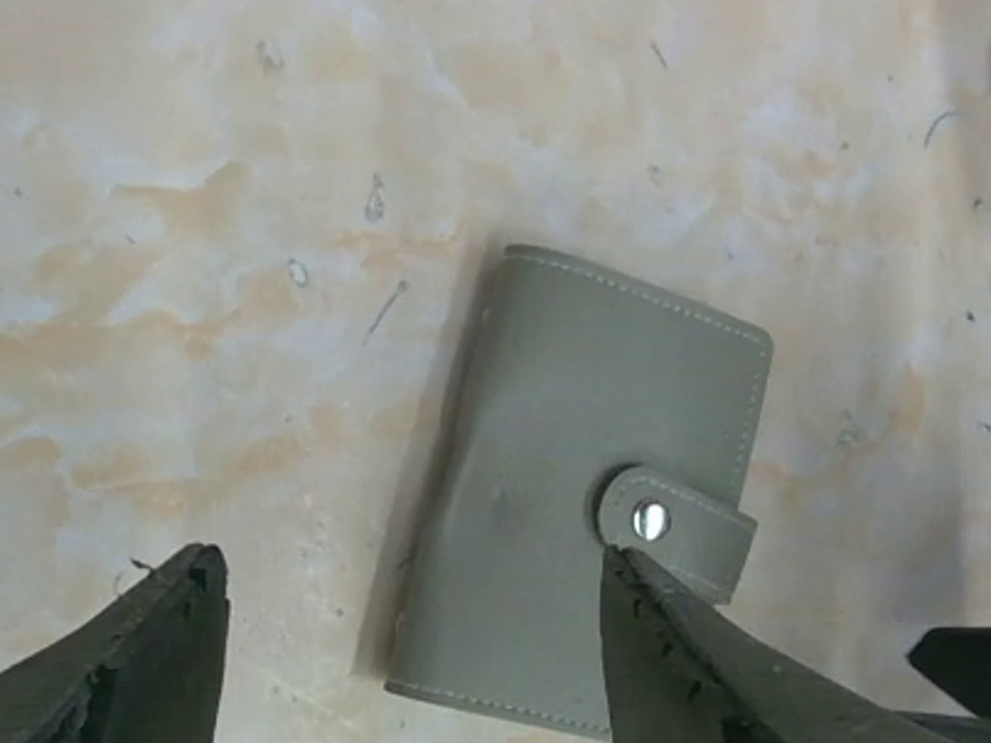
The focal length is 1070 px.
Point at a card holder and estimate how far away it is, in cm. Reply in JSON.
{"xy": [606, 412], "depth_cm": 24.4}
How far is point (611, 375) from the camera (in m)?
0.24
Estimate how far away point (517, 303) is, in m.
0.24
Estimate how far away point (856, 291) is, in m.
0.30
